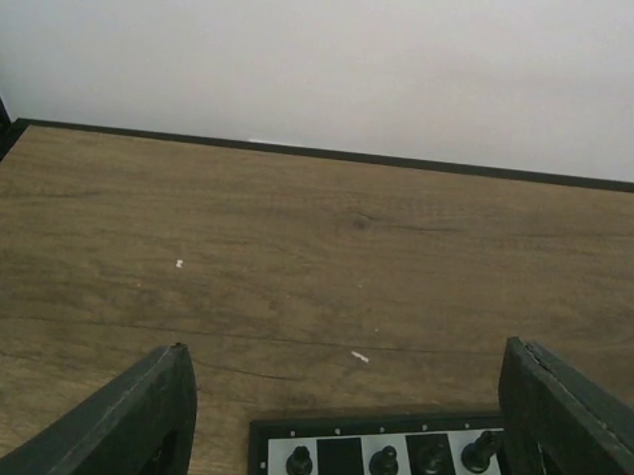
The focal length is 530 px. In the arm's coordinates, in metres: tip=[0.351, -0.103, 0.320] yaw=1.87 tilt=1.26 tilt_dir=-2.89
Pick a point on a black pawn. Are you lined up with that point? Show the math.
Black pawn: at (383, 463)
Spot straight below the gripper: below the image
Gap right in the image ~ 0.057 m
Gap up in the image ~ 0.081 m
Image right, in the arm's axes = (cos(yaw), sin(yaw)) = (cos(1.87), sin(1.87)) = (-0.295, 0.956)
Image up, in the arm's axes = (-sin(yaw), cos(yaw)) = (-0.956, -0.295)
Move = gap right * image right + gap up * image up = 0.057 * (-0.295, 0.956) + 0.081 * (-0.956, -0.295) = (-0.094, 0.031) m
Target = tip + move = (0.351, -0.103) + (-0.094, 0.031) = (0.257, -0.072) m
Distance to move = sqrt((-0.094)**2 + 0.031**2) = 0.099 m
Lined up (within 0.02 m)? 0.099 >= 0.02, so no
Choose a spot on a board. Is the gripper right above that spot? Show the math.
Board: at (342, 446)
Spot straight below the gripper: below the image
Gap right in the image ~ 0.031 m
Gap up in the image ~ 0.094 m
Image right, in the arm's axes = (cos(yaw), sin(yaw)) = (cos(1.87), sin(1.87)) = (-0.295, 0.956)
Image up, in the arm's axes = (-sin(yaw), cos(yaw)) = (-0.956, -0.295)
Move = gap right * image right + gap up * image up = 0.031 * (-0.295, 0.956) + 0.094 * (-0.956, -0.295) = (-0.099, 0.002) m
Target = tip + move = (0.351, -0.103) + (-0.099, 0.002) = (0.252, -0.101) m
Distance to move = sqrt((-0.099)**2 + 0.002**2) = 0.099 m
Lined up (within 0.02 m)? 0.099 >= 0.02, so no
